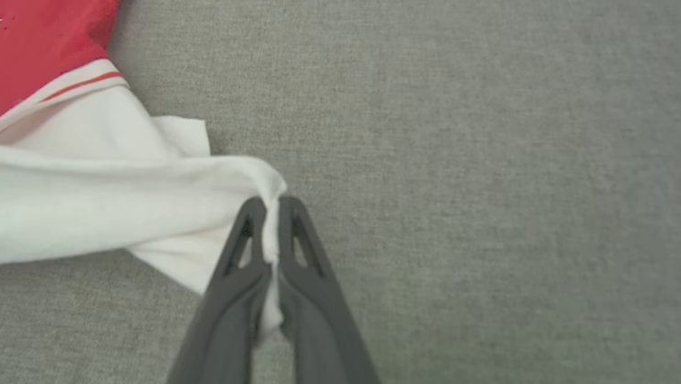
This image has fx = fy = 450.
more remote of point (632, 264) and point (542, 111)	point (542, 111)
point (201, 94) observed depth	19 centimeters
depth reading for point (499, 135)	18 centimeters
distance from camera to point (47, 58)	19 centimeters
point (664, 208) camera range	17 centimeters
